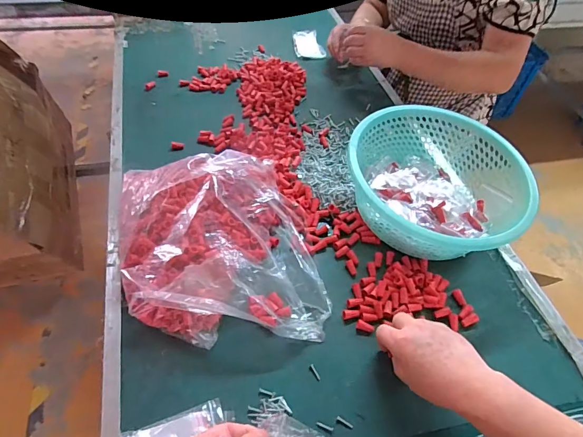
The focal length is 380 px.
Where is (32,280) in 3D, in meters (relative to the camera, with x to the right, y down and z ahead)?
(-0.919, 0.220, 1.352)

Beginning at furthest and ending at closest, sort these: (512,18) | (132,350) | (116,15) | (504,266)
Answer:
(116,15), (512,18), (504,266), (132,350)

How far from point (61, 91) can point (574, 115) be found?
2717mm

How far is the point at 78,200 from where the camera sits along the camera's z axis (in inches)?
57.87

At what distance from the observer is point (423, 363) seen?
0.400 m

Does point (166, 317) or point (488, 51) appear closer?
point (166, 317)

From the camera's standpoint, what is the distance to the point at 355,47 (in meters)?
0.774

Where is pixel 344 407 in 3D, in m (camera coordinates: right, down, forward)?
(0.063, 0.224, 0.453)

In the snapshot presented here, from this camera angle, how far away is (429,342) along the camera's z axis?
0.411 m

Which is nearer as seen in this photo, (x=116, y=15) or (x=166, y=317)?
(x=166, y=317)

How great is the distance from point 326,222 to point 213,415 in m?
0.326

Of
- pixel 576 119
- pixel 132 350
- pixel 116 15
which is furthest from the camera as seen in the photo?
pixel 576 119

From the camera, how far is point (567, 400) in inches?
18.39

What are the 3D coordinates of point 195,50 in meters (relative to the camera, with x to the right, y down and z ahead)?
(-0.234, -0.412, 0.933)

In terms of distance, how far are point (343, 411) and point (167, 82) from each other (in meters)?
0.739

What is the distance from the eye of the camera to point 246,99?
798 millimetres

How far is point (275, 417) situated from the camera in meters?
0.435

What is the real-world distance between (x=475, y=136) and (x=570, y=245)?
126.9 centimetres

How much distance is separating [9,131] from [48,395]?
0.767 meters

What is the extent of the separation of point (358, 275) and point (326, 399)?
0.186 meters

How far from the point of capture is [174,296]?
471mm

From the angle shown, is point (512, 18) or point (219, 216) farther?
point (512, 18)

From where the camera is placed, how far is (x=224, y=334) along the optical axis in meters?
0.496
